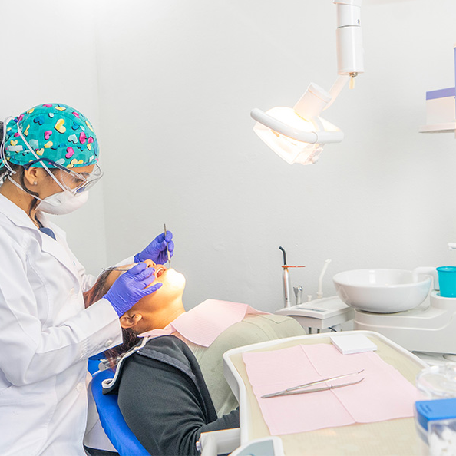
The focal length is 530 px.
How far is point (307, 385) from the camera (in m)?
1.047
